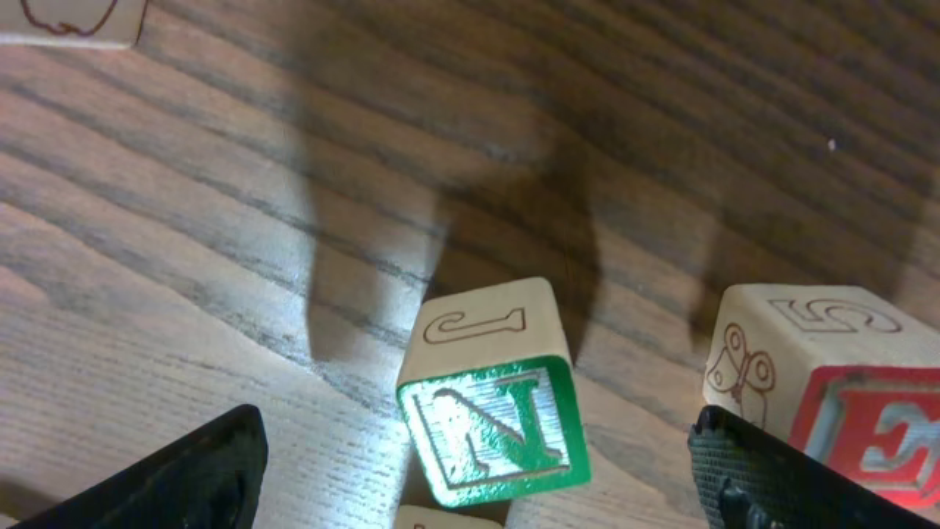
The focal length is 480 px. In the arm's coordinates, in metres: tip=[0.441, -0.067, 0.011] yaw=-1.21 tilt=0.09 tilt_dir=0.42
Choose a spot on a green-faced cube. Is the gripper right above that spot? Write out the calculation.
Green-faced cube: at (488, 401)
Spot straight below the gripper: (469, 433)
Error right in the image ≈ 0.004 m
Error up in the image ≈ 0.016 m
Image right, in the arm's axes = (cos(yaw), sin(yaw)) = (cos(-1.21), sin(-1.21)) = (0.353, -0.936)
Image up, in the arm's axes = (-sin(yaw), cos(yaw)) = (0.936, 0.353)
Move = error right × image right + error up × image up = 0.004 × (0.353, -0.936) + 0.016 × (0.936, 0.353) = (0.016, 0.002) m
Target = tip + move = (0.441, -0.067) + (0.016, 0.002) = (0.457, -0.065) m
Distance to move = √(0.016² + 0.002²) = 0.016 m
Lined up (within 0.02 m)? 0.016 < 0.02, so yes
